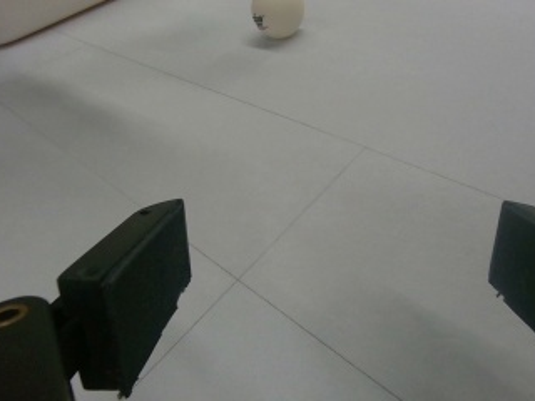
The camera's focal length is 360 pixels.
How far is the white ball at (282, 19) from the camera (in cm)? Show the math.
True span ≈ 3.5 cm
Edges: (254, 19), (301, 19)
Apparent span = 301 − 254 = 47 px
Depth = focal length × true span / apparent span = 360 × 3.5 / 47 = 26.8 cm
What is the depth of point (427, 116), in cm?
19.8
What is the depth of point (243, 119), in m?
0.22
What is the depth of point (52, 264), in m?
0.16
